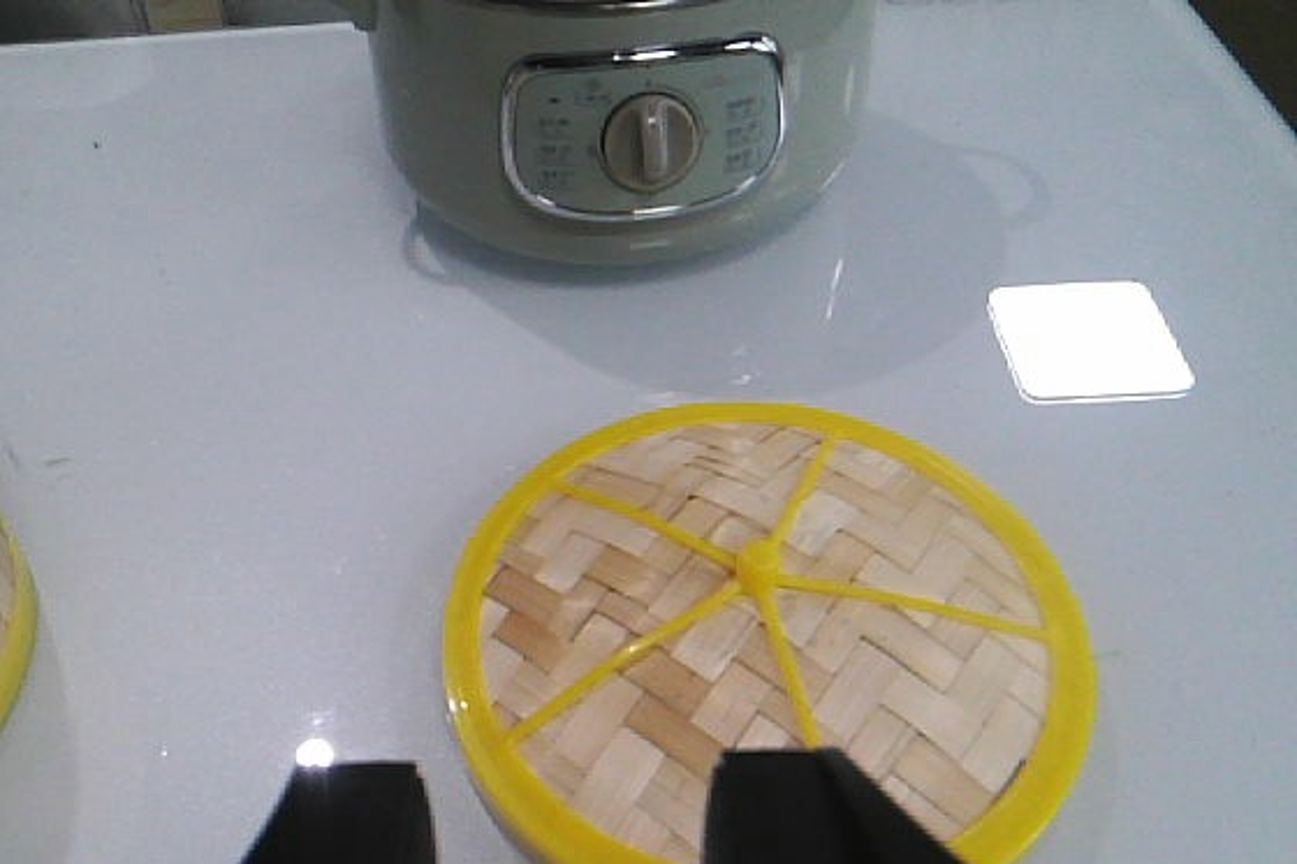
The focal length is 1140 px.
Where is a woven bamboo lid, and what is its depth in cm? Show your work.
Pixel: (707, 580)
Opposite edges: (456, 724), (1069, 588)
Size in pixels = √((1069 − 456)² + (724 − 588)²) = 628 px
Physical size ≈ 21.8 cm
Distance from the camera = focal length × physical size ÷ size in pixels = 1140 × 21.8 ÷ 628 = 39.6 cm
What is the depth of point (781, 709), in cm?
35.9
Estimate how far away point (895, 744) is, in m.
0.355
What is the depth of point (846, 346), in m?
0.518
